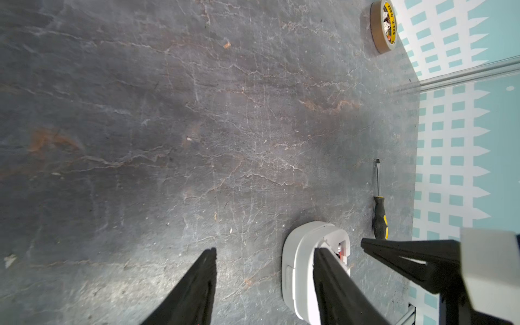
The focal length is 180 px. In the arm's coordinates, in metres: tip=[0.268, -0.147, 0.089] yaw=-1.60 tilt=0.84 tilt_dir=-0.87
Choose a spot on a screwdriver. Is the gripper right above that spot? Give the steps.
Screwdriver: pixel (380, 224)
Where the gripper would land: (204, 225)
Gap right in the picture ≈ 0.352 m
Gap up in the picture ≈ -0.060 m
Picture right, in the arm's axes = (cos(yaw), sin(yaw)) = (cos(-1.60), sin(-1.60)) = (-0.029, -1.000)
Picture up, in the arm's axes = (-sin(yaw), cos(yaw)) = (1.000, -0.029)
Move = gap right · picture right + gap up · picture up = 0.352 · (-0.029, -1.000) + (-0.060) · (1.000, -0.029) = (-0.070, -0.350) m
Goal = tip + move = (0.268, -0.147) + (-0.070, -0.350) = (0.198, -0.497) m
Length of the move = √((-0.070)² + (-0.350)²) = 0.357 m
Lined up (within 0.02 m)? 0.357 ≥ 0.02, so no
